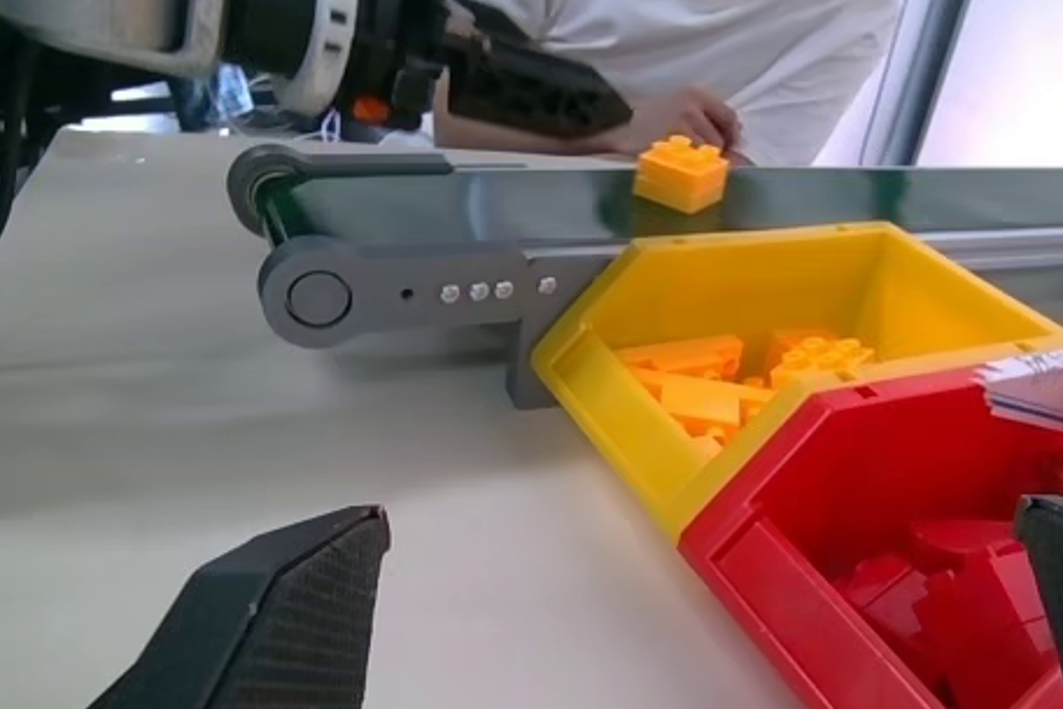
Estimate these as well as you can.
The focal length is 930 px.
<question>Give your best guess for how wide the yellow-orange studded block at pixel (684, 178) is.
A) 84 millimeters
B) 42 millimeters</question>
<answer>B) 42 millimeters</answer>
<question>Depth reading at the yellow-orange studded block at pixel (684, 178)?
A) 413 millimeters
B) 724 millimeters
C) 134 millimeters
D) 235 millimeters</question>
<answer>A) 413 millimeters</answer>
